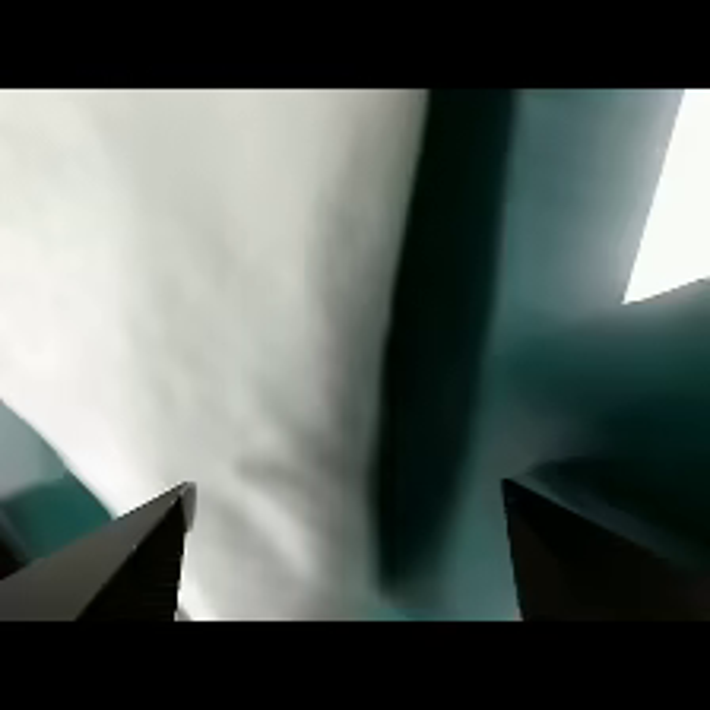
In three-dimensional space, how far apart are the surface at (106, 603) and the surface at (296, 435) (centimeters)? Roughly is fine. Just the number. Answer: 6
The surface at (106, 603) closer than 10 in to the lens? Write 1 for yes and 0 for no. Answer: 1
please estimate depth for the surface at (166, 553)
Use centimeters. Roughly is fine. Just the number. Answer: 15
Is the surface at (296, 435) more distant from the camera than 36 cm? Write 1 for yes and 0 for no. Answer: 0
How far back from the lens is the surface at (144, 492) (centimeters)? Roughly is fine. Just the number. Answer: 21
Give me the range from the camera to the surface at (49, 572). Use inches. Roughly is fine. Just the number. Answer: 5
